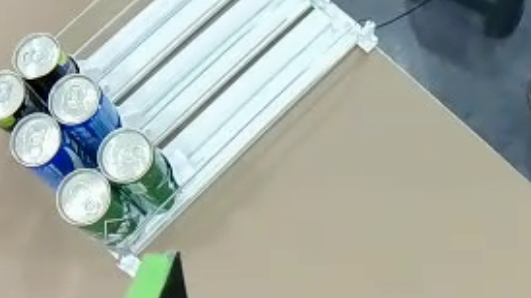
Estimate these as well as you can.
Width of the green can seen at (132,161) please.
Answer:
~4.7 cm
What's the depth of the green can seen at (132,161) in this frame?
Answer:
~59.7 cm
